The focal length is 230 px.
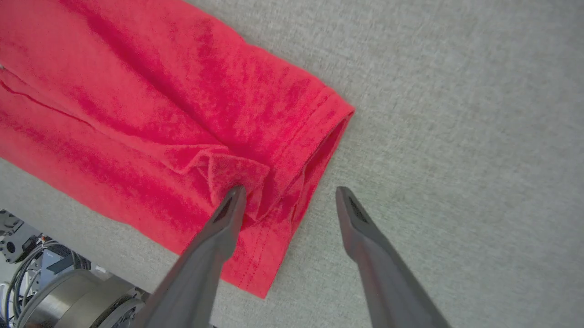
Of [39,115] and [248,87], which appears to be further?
[39,115]

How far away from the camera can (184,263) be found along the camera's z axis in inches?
2.59

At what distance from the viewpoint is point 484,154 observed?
0.111 meters

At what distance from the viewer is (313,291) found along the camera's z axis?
140 mm

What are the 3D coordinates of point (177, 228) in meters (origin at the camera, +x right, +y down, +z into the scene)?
(-0.068, 0.040, 0.135)

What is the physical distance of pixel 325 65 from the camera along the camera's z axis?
11.3cm

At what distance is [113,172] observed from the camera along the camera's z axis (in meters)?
0.136

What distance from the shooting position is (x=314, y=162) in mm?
116

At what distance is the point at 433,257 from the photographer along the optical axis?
0.406ft

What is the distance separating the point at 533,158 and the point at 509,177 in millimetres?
15

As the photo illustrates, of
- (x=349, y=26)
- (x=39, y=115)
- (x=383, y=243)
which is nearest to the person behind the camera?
(x=383, y=243)

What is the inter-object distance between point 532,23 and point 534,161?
6.9 centimetres

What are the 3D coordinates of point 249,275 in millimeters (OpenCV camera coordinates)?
(-26, 71, 141)

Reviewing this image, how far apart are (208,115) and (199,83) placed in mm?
17

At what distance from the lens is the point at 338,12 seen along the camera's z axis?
0.358ft

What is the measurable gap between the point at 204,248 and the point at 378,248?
5.6 centimetres

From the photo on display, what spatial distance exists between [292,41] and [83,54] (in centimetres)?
11.6

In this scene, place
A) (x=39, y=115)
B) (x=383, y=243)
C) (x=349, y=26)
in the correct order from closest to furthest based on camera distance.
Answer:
(x=383, y=243)
(x=349, y=26)
(x=39, y=115)

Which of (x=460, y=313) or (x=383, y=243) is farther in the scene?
(x=460, y=313)

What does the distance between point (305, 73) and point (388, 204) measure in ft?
0.265

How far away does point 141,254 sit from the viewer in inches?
6.31

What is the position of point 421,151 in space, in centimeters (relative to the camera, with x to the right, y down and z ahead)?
(6.7, -0.6, 11.4)
